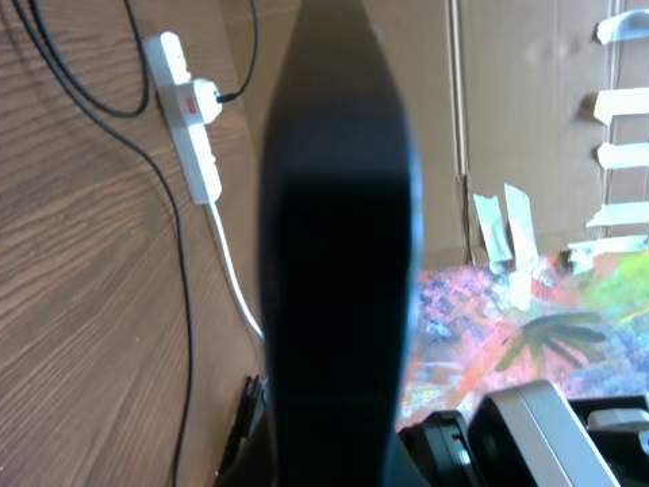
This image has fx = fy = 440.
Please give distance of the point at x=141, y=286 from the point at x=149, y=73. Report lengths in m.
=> About 0.250 metres.
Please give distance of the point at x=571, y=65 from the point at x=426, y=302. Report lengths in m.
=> About 0.607 metres.
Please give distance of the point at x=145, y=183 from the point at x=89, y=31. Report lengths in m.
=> About 0.145 metres.
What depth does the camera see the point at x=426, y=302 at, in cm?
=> About 110.3 centimetres.
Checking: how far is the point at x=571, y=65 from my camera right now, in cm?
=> About 86.8 centimetres.
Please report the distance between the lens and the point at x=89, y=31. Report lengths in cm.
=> About 39.9 centimetres.
